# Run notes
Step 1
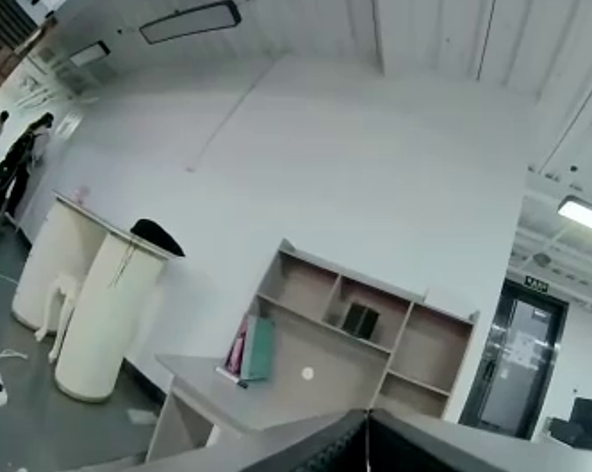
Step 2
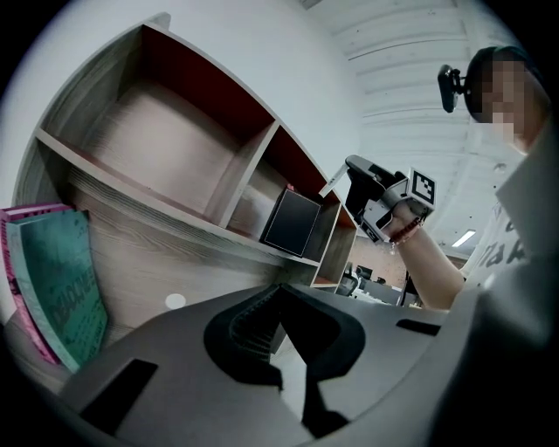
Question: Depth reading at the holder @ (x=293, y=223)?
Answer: It's about 0.25 meters away.

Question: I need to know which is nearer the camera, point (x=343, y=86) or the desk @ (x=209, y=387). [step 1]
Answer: The desk @ (x=209, y=387), by the look of it.

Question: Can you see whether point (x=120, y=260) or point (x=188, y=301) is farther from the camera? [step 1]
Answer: It's point (x=188, y=301).

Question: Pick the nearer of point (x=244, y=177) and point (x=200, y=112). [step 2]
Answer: point (x=244, y=177)

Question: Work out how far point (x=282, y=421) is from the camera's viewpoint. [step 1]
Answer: That's 0.76 meters.

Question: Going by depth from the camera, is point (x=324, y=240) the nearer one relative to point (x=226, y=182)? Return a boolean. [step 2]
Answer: False

